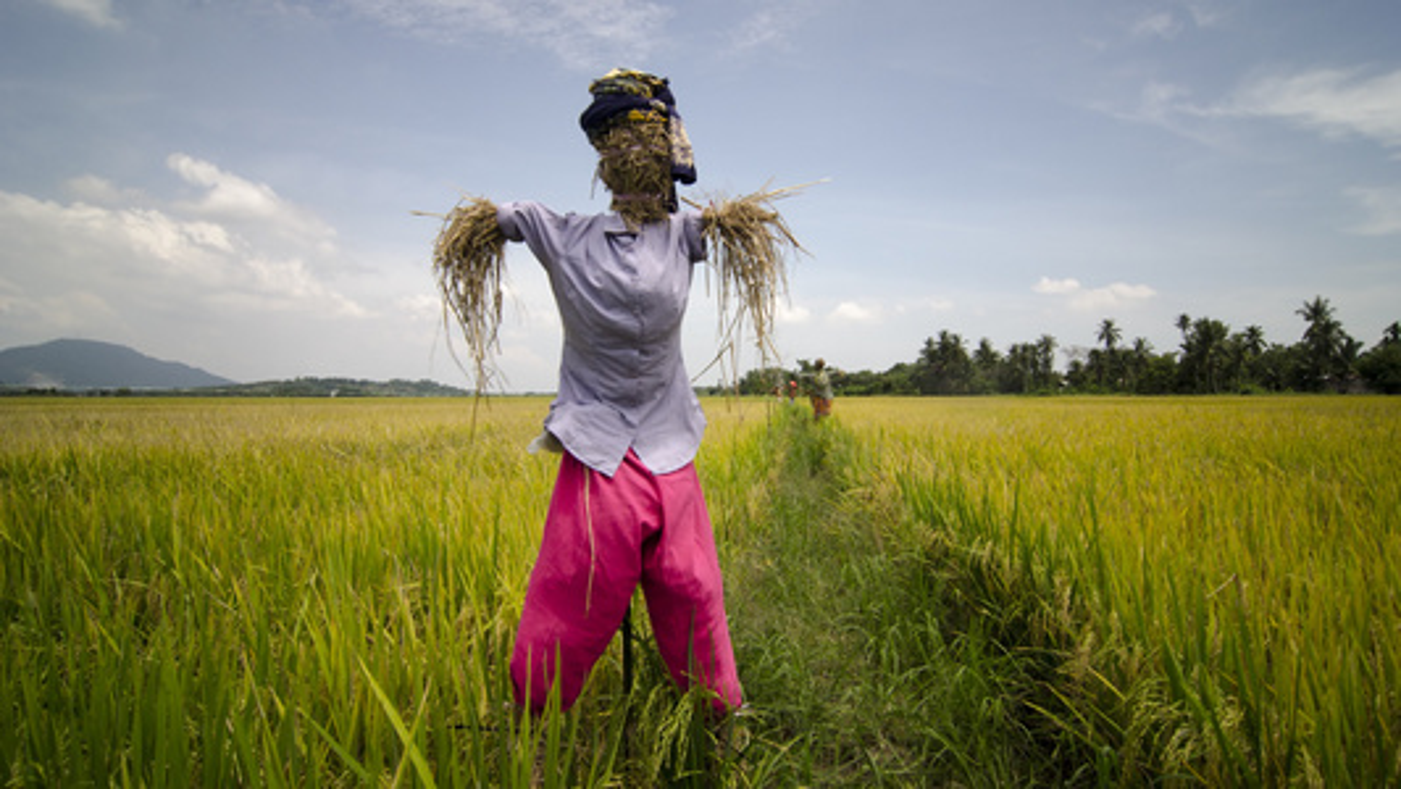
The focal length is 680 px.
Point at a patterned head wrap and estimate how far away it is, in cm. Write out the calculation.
Location: (640, 109)
Edges: (595, 80), (695, 161)
Size in pixels = sqrt((695 - 595)^2 + (161 - 80)^2) = 129 px
True size: about 34.0 cm
Depth = focal length * true size / size in pixels = 680 * 34.0 / 129 = 179.2 cm
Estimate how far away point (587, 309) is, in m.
1.741
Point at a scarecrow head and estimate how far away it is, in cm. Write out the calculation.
Location: (640, 143)
Edges: (619, 69), (658, 219)
Size in pixels = sqrt((658 - 619)^2 + (219 - 69)^2) = 155 px
True size: about 41.2 cm
Depth = focal length * true size / size in pixels = 680 * 41.2 / 155 = 180.7 cm
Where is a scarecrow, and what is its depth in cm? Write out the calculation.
Location: (624, 390)
Edges: (566, 706), (624, 74)
Size in pixels = sqrt((624 - 566)^2 + (706 - 74)^2) = 635 px
True size: about 161.2 cm
Depth = focal length * true size / size in pixels = 680 * 161.2 / 635 = 172.6 cm
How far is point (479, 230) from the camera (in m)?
1.856
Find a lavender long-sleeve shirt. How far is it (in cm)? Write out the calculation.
Location: (619, 332)
Edges: (595, 216), (653, 472)
Size in pixels = sqrt((653 - 595)^2 + (472 - 216)^2) = 262 px
True size: about 67.2 cm
Depth = focal length * true size / size in pixels = 680 * 67.2 / 262 = 174.4 cm
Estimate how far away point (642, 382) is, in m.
1.762
